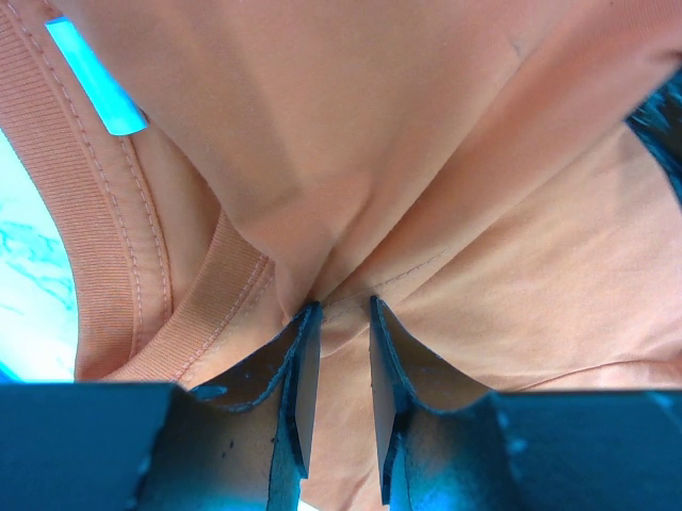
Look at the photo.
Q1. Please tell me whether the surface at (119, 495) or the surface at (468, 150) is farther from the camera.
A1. surface at (468, 150)

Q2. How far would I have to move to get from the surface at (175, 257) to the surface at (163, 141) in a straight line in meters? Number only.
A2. 0.036

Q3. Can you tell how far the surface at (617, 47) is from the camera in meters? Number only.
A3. 0.110

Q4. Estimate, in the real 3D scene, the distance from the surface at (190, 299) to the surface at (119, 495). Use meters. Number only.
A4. 0.107

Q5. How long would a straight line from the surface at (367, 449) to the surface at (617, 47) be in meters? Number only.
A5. 0.177

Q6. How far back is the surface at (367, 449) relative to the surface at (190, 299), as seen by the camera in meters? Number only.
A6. 0.059

